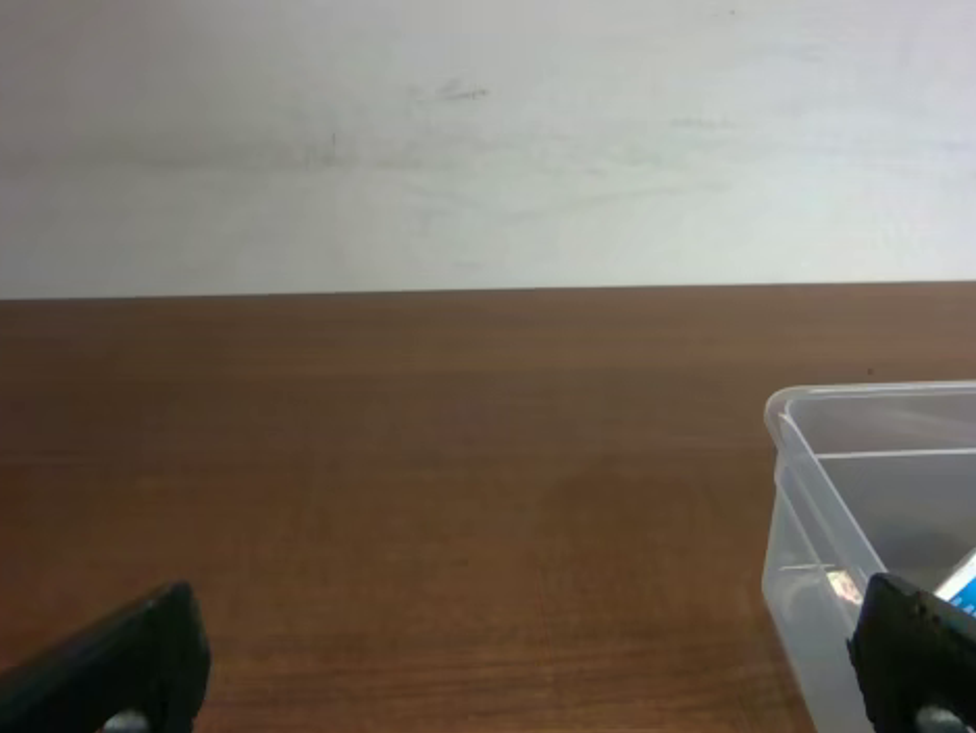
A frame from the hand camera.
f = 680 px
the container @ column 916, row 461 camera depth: 11.6 inches
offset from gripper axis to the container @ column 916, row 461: right by 6.6 inches; down by 3.6 inches
